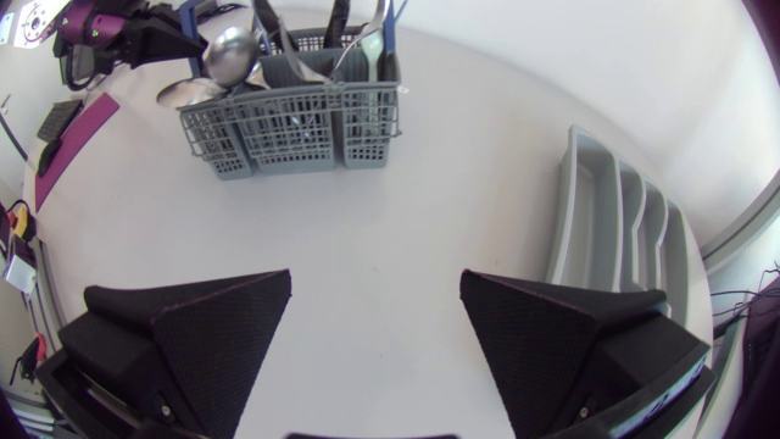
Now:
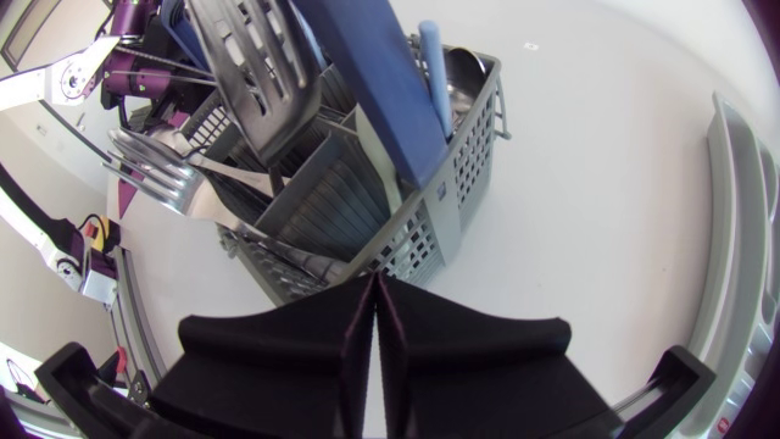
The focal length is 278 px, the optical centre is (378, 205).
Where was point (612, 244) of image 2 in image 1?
[442, 242]
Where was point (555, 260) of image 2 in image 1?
[389, 252]
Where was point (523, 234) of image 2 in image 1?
[364, 233]
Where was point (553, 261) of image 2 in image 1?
[388, 253]
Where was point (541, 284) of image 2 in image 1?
[377, 269]
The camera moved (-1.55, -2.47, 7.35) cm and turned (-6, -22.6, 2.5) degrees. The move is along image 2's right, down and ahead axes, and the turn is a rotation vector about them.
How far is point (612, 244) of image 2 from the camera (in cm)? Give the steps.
In image 1: (442, 242)
Lens distortion: too large to triangulate
Depth by eye ≈ 15.8 cm
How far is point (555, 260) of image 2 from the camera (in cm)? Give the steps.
In image 1: (389, 252)
Lens distortion: too large to triangulate
Depth by eye ≈ 17.2 cm
